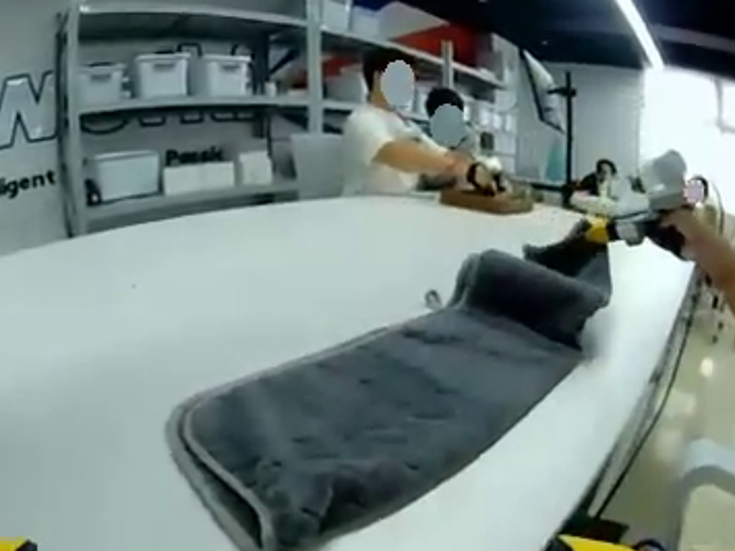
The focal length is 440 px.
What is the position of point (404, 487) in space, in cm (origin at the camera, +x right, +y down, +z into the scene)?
(2.5, 11.9, 22.9)

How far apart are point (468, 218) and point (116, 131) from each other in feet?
7.541

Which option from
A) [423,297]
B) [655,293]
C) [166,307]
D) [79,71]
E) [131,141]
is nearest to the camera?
[166,307]

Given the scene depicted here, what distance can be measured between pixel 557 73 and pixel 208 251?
6603mm

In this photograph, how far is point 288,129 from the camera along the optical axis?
3.307m

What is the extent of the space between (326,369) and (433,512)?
0.167 m

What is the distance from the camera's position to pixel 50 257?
775mm

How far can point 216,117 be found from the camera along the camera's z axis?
2890 millimetres

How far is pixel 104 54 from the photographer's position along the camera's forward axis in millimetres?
2180

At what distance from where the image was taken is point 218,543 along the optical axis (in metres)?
0.184

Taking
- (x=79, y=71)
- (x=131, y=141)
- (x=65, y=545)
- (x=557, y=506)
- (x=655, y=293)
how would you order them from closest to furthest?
(x=65, y=545), (x=557, y=506), (x=655, y=293), (x=79, y=71), (x=131, y=141)

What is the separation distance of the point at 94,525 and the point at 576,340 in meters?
0.474

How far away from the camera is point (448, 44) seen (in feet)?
11.922

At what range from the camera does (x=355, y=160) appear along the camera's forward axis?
1.732 metres

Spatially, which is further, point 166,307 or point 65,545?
point 166,307

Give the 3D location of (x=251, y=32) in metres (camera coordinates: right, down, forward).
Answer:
(-0.704, -1.722, 2.642)

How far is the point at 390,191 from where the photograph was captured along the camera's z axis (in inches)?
69.26

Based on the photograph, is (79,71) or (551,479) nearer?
(551,479)

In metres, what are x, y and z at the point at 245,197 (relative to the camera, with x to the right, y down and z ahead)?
(-0.856, -0.576, 3.051)

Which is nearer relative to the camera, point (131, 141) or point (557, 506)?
point (557, 506)

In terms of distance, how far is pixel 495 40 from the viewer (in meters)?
4.642

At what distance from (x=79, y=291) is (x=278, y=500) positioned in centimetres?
54.2

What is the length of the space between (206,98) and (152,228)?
145.7cm
